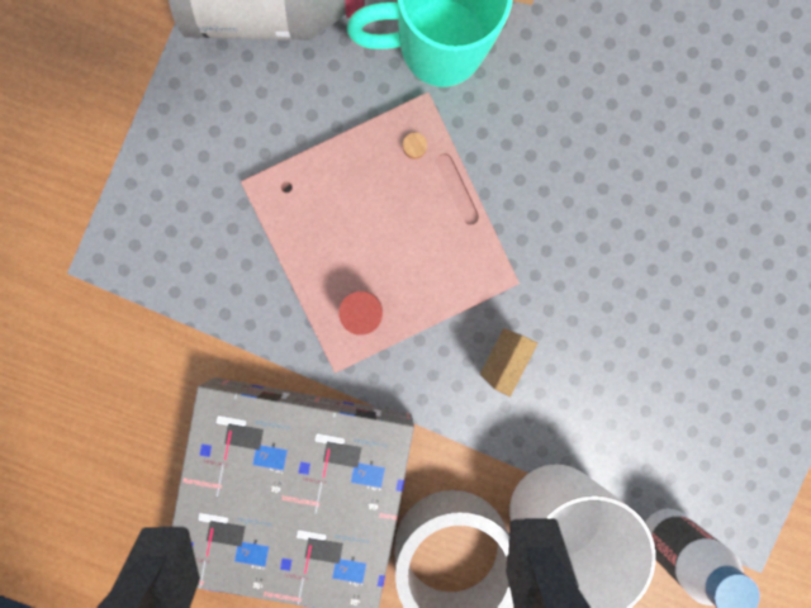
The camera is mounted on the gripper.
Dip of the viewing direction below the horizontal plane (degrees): 87 deg
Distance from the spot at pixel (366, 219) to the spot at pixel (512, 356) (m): 0.152 m
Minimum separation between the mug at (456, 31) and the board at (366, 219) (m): 0.009 m
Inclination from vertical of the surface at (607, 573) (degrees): 3 deg
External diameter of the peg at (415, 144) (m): 0.018 m
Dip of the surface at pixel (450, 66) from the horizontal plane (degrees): 87 deg
